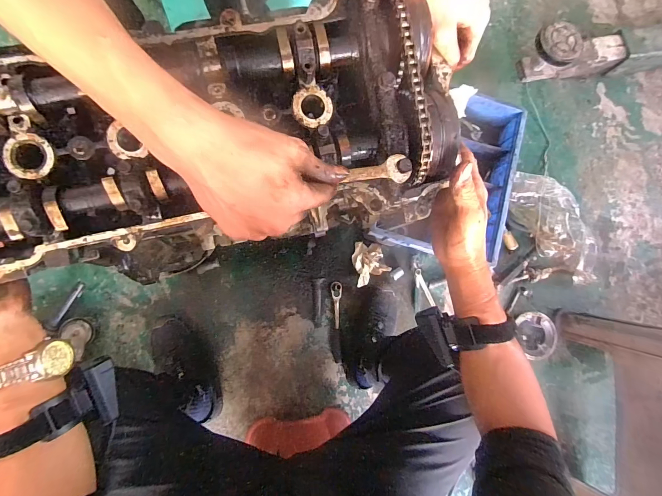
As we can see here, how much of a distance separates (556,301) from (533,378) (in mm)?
660

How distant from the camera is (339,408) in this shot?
2.556ft

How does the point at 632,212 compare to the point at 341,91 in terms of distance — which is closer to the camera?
the point at 341,91

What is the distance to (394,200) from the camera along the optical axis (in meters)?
0.35

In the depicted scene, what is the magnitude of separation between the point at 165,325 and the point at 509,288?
0.85m

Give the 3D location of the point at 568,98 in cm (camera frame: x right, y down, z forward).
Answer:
(74.4, -46.9, 103.4)

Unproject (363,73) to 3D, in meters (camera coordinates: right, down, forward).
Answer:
(0.032, -0.171, 0.322)

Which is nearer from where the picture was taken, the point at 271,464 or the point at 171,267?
the point at 271,464

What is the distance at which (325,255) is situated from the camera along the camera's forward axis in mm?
837

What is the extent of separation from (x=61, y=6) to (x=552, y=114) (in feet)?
4.05

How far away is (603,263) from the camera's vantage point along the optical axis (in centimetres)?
91.8

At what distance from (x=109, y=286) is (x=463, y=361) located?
78.7cm

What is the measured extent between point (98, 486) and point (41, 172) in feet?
1.09

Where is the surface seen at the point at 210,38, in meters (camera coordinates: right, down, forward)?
(-0.114, -0.199, 0.312)

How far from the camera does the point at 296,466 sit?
0.49m

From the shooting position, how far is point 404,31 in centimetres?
29.2

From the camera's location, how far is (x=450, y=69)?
343 millimetres

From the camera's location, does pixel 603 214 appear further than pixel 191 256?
Yes

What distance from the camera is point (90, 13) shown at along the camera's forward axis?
18.9cm

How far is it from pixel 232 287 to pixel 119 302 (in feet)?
0.86

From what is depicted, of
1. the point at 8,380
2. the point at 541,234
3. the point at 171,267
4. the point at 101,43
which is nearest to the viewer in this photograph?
the point at 101,43

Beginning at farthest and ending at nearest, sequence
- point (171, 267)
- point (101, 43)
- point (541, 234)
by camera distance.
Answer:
point (541, 234), point (171, 267), point (101, 43)

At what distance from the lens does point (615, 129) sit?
0.97 m
